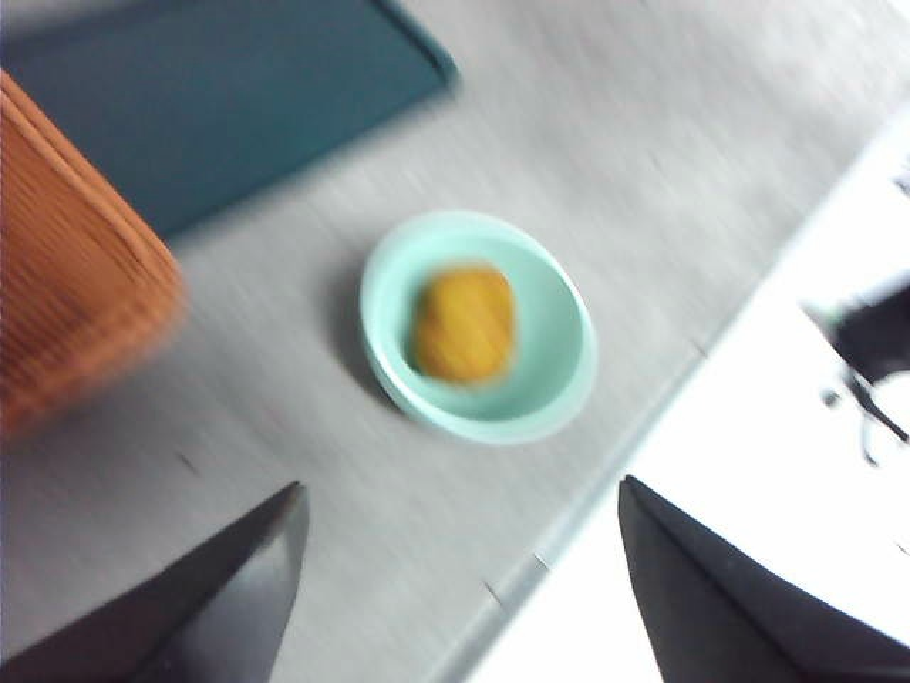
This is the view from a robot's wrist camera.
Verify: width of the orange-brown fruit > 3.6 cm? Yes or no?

Yes

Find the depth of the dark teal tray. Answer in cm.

37.1 cm

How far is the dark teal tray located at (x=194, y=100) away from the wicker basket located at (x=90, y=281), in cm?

14.2 cm

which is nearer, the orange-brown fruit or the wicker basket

The wicker basket

